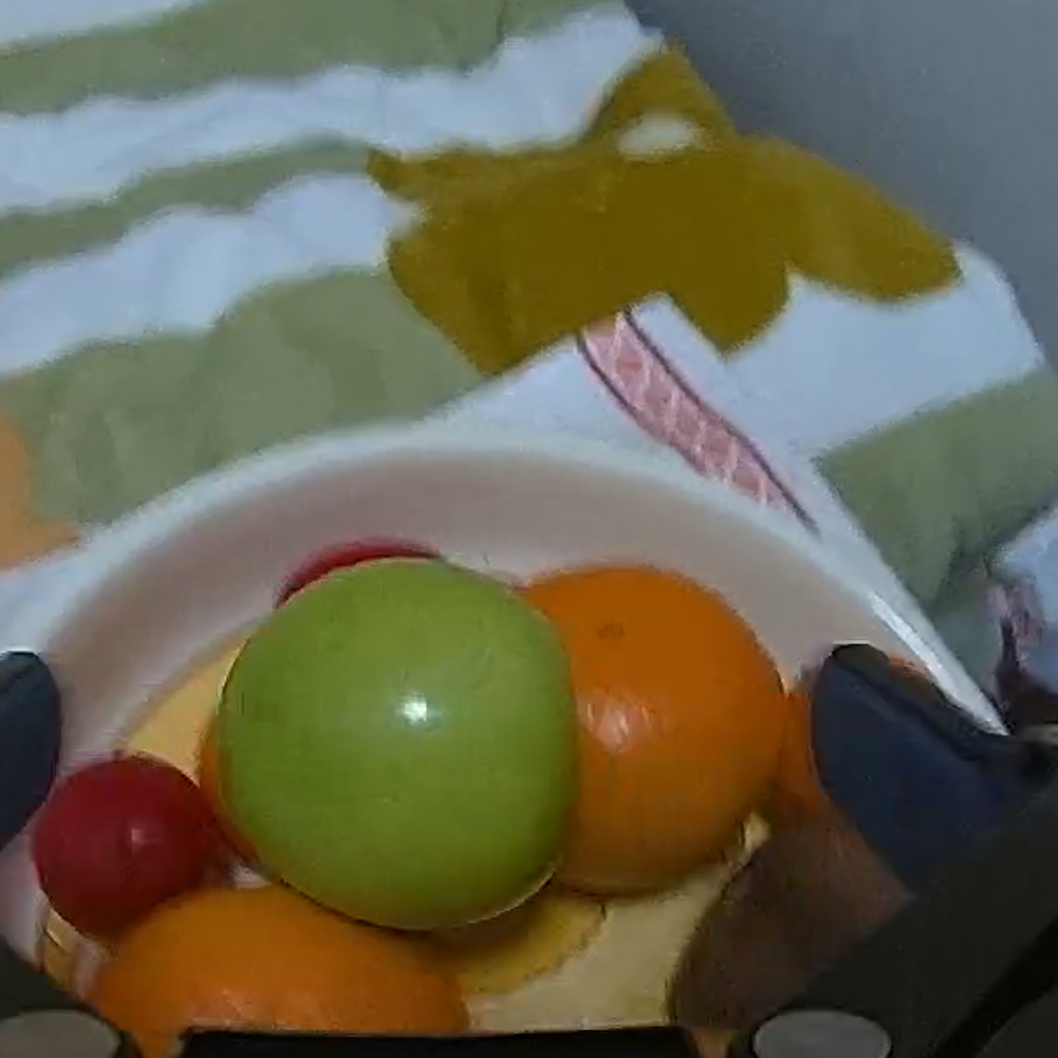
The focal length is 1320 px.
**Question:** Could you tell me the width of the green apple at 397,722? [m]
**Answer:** My estimate is 0.05 m.

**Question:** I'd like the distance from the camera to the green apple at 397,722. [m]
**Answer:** Around 0.16 m.

